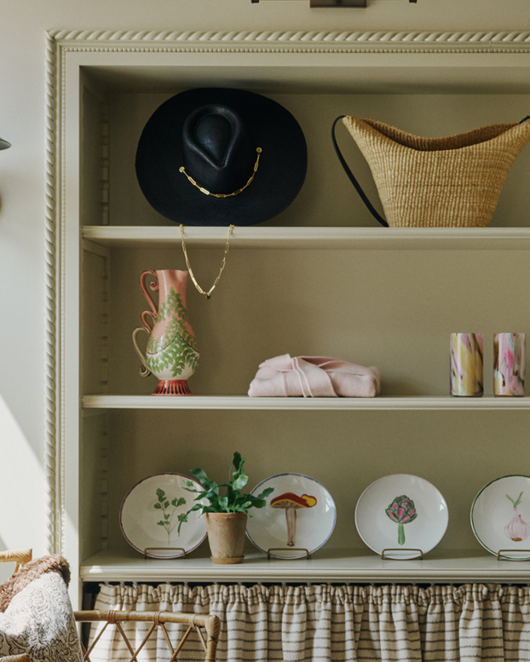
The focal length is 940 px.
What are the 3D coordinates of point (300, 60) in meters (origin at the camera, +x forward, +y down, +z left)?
(2.46, -0.70, -0.09)

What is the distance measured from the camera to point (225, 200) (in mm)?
2576

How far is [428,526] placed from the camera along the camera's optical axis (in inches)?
99.8

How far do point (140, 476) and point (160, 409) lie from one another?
0.20m

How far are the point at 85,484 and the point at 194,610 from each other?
449mm

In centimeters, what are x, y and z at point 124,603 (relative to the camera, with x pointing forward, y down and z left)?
(241, 71, 37)

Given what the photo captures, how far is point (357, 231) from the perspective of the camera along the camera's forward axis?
7.96 ft

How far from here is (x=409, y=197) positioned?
246cm

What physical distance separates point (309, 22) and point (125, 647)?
169 cm

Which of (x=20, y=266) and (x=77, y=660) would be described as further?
(x=20, y=266)

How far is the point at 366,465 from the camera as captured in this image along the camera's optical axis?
268 cm

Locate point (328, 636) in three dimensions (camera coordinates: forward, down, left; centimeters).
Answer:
(235, 78, -16)

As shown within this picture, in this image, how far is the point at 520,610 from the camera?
238 centimetres

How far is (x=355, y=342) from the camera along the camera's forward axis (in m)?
2.70

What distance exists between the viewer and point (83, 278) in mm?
2502

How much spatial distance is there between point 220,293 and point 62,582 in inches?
38.1

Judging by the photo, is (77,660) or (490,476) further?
(490,476)

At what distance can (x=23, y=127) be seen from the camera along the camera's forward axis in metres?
2.52

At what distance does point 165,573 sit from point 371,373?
753mm

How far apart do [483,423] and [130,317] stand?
3.48 ft
